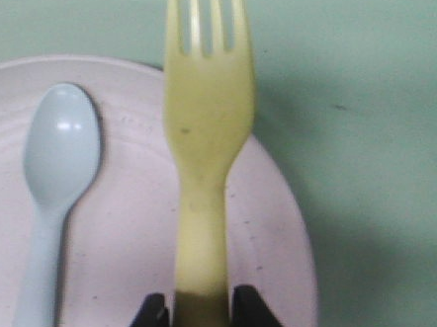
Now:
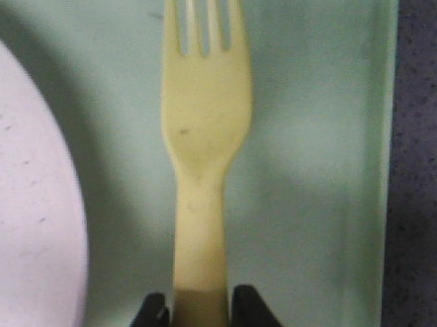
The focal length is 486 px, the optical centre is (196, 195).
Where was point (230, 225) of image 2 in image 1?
[407, 269]
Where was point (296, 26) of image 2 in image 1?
out of view
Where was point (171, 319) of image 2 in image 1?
on the gripper
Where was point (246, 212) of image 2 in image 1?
[419, 258]
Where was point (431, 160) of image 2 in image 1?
out of view
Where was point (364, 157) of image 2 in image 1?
out of view
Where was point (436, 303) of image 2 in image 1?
out of view
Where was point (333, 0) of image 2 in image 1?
out of view
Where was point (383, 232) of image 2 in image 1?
out of view
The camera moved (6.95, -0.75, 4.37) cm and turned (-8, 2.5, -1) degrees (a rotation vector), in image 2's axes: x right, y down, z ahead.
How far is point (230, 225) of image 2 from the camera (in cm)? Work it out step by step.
Same point in image 1: (407, 269)
Lens distortion: small
Corrected for the turn = (407, 269) rotated by (8, -2.5, 1) degrees = (379, 203)
Disparity in x = 379 - 230 = 149 px
Pixels from centre = 379 - 196 = 183 px
Depth = (focal length * move right - pixels from centre * move ahead) / disparity = (486 * 6.95 - 183 * 4.37) / 149 = (3377.7 - 799.71) / 149 = 2577.99 / 149 = 17.3 cm
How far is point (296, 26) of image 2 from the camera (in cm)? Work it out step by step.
Same point in image 1: out of view, so can't triangulate
Depth by eye: about 17.8 cm
